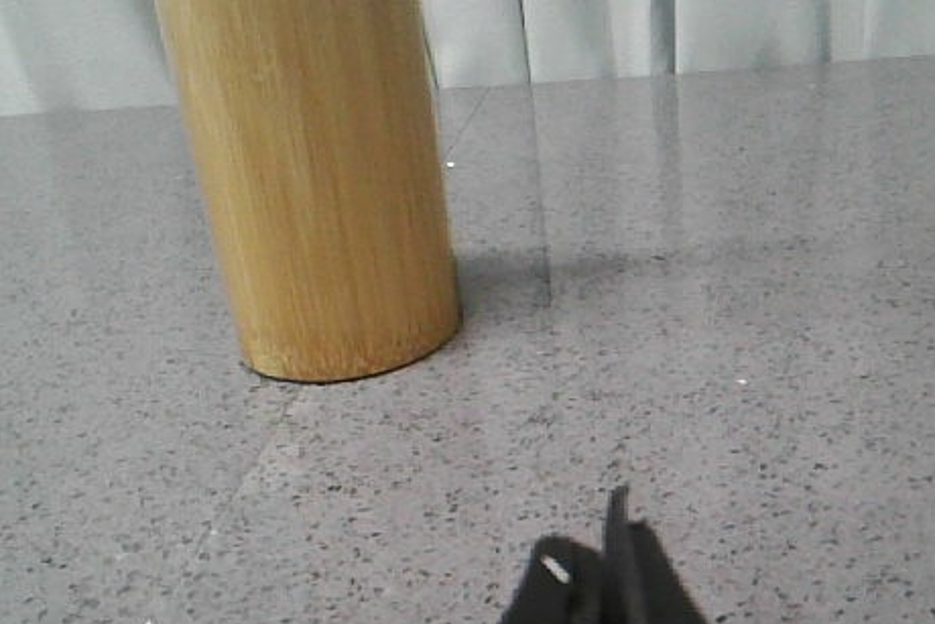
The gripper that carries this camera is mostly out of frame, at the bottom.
### What is the depth gap between the gripper fingertips and the bamboo cylinder located at (297, 61), along the approach direction only?
(A) 43 cm
(B) 63 cm
(C) 30 cm
(D) 21 cm
(D) 21 cm

### For the next grasp on the bamboo cylinder located at (297, 61), shift left or shift right?
(A) right
(B) left
(B) left

